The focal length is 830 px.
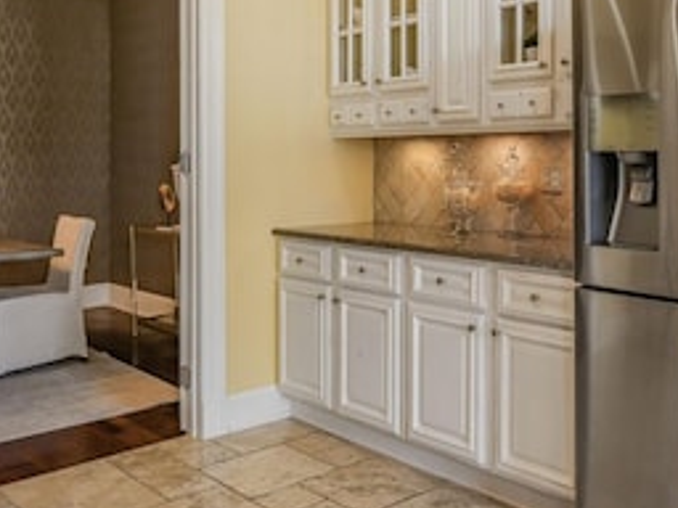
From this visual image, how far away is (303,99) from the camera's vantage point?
422 cm

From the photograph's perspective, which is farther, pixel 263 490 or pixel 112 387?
pixel 112 387

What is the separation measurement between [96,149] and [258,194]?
3.79 m

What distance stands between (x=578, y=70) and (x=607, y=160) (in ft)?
0.98

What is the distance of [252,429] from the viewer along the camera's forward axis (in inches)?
164

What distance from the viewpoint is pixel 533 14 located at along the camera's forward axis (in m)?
3.14

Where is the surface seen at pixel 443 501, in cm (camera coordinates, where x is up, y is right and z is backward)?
(-93, 42, -325)

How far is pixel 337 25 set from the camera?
420 cm

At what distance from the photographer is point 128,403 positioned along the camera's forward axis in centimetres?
470

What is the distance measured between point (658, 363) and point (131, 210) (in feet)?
18.5

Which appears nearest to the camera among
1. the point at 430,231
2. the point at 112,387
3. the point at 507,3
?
the point at 507,3

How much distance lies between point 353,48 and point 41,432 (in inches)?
93.5

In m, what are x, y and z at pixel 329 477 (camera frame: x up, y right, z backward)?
(-0.90, -0.02, -3.54)

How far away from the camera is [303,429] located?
415 centimetres

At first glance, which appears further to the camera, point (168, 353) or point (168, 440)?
point (168, 353)

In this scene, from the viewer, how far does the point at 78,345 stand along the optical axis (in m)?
5.58

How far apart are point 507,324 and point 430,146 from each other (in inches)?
54.1

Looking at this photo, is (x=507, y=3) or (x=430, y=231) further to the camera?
(x=430, y=231)

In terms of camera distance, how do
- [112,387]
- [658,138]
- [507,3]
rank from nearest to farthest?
1. [658,138]
2. [507,3]
3. [112,387]

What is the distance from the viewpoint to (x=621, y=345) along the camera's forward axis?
2.42m

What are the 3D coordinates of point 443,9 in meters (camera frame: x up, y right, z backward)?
(1.08, 0.46, -3.50)

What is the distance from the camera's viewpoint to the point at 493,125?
132 inches

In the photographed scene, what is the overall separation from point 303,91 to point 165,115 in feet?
8.72
